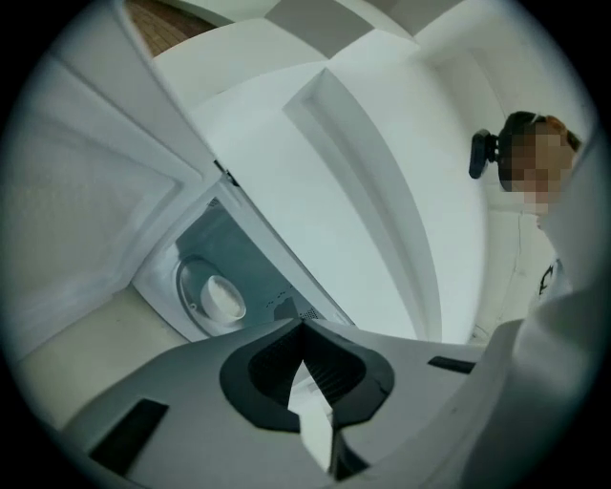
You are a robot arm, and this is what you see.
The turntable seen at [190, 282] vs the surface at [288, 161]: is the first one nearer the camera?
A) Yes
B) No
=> A
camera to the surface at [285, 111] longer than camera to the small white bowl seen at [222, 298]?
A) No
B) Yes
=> B
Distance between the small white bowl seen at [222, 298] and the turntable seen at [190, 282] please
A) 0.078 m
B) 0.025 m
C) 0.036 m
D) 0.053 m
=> A
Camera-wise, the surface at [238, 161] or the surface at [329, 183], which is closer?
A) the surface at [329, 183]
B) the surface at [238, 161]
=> B
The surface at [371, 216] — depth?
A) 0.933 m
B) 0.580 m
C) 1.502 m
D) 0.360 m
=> B
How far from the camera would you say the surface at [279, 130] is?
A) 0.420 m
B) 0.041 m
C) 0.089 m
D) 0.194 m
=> A
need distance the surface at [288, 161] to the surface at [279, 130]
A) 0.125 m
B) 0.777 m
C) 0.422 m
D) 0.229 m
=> A
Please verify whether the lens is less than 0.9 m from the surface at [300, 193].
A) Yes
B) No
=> A
